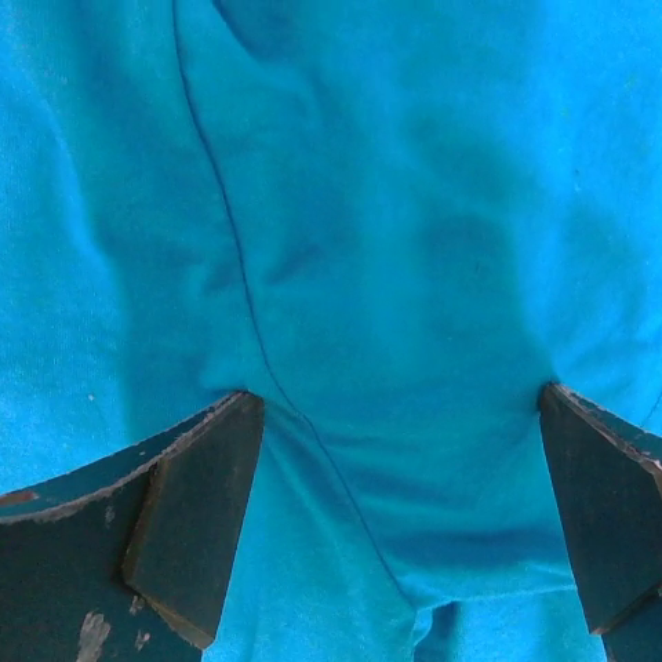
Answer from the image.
**Question:** Quick one: lateral offset from the jaws to the blue cloth @ <411, 248>?
**Answer:** right: 0.4 cm

**Question:** I need the approach-axis distance from the fingertips to the blue cloth @ <411, 248>.
**Answer:** 2.0 cm

